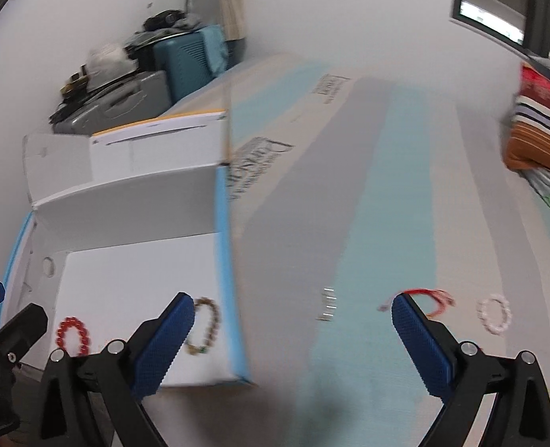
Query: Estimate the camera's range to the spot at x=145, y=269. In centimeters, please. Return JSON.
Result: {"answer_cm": 31.9}
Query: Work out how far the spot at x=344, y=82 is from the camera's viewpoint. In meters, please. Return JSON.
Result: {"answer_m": 0.835}
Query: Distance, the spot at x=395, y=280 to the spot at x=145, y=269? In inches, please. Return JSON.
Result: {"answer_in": 14.0}
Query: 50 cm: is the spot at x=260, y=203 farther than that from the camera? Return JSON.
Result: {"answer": false}
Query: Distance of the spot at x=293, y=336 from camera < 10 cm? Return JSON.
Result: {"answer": false}
